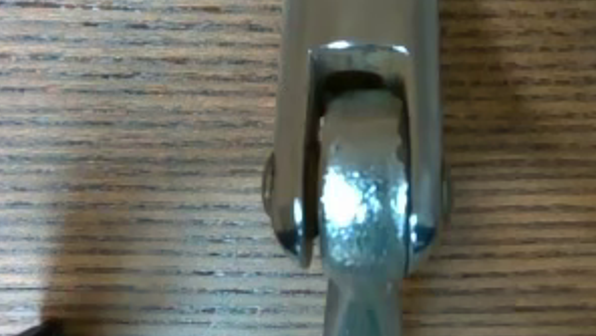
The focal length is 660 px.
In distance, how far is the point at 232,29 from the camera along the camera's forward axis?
0.083 metres

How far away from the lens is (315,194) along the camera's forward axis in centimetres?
6.2

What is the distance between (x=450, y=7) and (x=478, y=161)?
0.86 inches

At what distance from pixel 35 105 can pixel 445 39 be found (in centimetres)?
5.4

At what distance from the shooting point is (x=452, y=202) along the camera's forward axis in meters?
0.089

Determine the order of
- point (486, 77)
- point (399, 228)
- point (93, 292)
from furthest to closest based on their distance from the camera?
point (93, 292), point (486, 77), point (399, 228)

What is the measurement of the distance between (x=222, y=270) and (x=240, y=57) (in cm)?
3.2

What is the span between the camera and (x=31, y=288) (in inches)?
4.06

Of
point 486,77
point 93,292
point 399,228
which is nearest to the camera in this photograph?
point 399,228

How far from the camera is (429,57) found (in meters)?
0.062

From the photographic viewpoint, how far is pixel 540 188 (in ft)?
0.288

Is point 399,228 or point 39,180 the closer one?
point 399,228

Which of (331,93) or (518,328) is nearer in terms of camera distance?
(331,93)

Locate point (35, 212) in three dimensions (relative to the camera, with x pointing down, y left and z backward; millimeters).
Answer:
(6, 36, -97)

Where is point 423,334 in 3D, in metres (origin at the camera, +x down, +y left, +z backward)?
(0.026, -0.019, -0.100)

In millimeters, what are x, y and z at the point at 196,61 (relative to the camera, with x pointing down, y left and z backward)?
(-14, 13, -85)

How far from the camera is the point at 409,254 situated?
61 mm

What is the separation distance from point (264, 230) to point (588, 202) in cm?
4.6

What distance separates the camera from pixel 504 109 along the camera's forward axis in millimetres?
83

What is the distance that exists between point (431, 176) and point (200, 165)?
0.134 ft

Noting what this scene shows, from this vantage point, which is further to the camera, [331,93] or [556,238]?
[556,238]

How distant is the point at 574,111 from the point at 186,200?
0.054 meters

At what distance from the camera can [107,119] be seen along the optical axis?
0.090m
